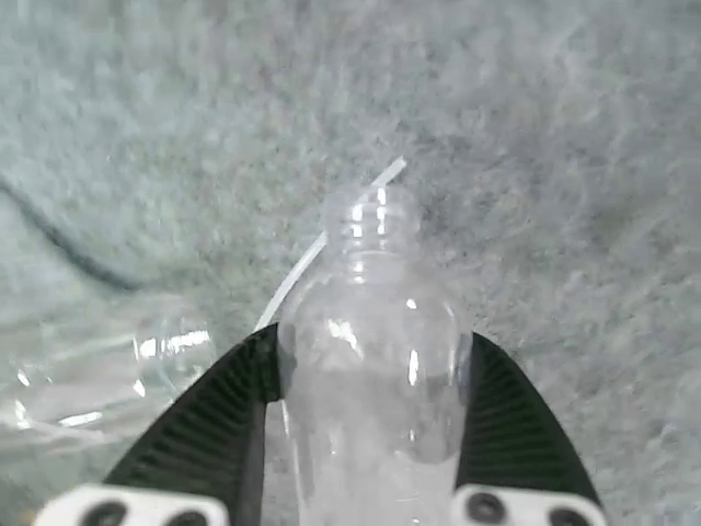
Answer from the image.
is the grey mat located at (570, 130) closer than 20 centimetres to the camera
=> yes
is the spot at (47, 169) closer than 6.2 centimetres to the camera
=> no
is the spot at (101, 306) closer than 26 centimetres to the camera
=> yes
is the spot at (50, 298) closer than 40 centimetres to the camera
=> yes
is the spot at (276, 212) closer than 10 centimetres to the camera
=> no
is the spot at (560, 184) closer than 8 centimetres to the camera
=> no
